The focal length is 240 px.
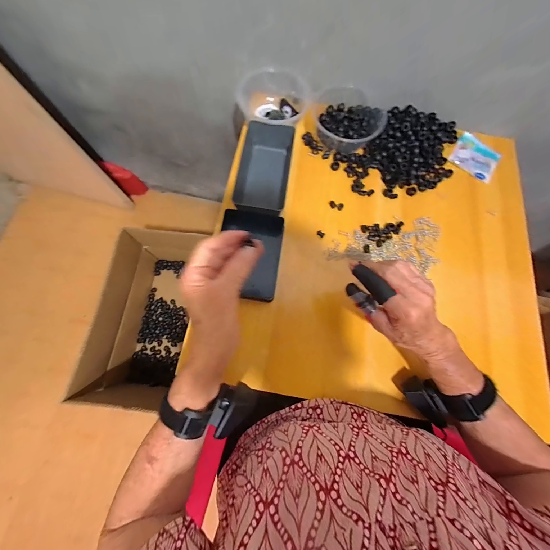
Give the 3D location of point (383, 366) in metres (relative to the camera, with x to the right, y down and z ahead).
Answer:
(0.176, 0.148, 0.380)

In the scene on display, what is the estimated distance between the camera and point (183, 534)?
0.676 feet

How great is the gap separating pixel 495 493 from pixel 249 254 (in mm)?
337

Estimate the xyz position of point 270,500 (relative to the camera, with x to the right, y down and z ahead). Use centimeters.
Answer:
(-0.5, 21.0, 21.9)

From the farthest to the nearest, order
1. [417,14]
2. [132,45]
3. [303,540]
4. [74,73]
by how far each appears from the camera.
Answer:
[74,73] > [132,45] > [417,14] > [303,540]

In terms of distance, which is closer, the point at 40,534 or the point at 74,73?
the point at 74,73

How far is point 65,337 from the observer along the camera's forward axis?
837 mm

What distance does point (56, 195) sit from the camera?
3.292ft

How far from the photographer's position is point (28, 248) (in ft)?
2.962

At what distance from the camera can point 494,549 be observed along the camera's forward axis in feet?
0.561

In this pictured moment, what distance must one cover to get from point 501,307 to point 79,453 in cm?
116.2

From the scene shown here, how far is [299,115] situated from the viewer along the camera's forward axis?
1.493ft

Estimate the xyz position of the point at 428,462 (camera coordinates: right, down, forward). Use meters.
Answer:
(0.158, 0.194, 0.243)

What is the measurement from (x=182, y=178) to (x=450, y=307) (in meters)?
0.954

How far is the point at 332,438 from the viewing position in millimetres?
272

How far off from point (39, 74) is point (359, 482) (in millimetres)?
1059

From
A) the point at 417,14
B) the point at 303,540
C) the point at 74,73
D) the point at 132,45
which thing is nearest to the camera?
the point at 303,540

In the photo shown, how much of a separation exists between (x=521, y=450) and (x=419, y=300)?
21.7 cm

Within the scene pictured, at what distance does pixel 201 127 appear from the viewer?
684 millimetres

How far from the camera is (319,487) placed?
0.722 ft

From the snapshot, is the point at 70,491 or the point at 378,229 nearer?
the point at 378,229

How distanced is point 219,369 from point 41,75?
0.892 meters

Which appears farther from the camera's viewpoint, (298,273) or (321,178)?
(321,178)
